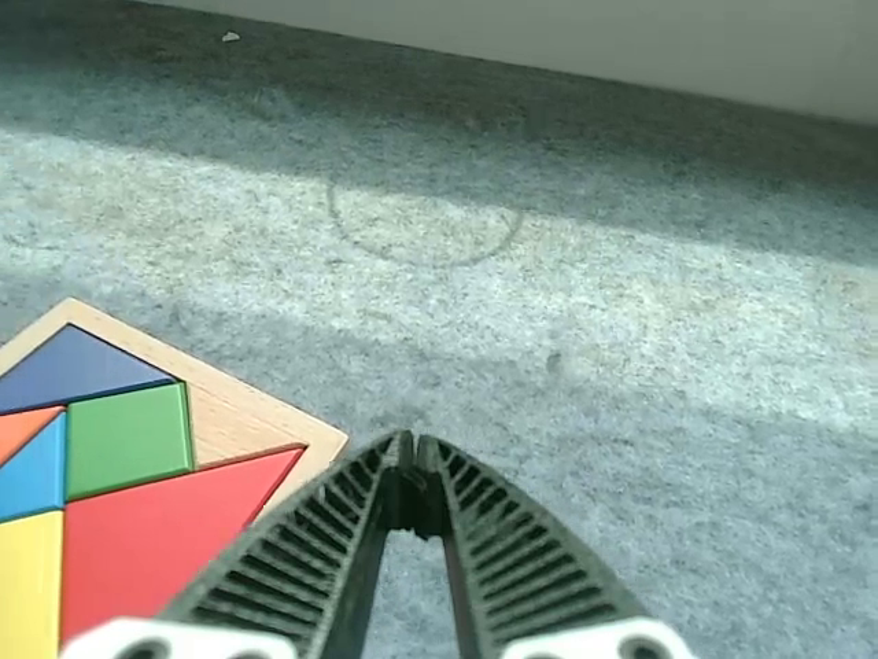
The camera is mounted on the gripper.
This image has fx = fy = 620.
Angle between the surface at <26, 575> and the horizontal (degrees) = 2
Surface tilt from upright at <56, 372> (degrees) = 88
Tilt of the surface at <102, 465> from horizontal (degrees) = 1
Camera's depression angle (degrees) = 49
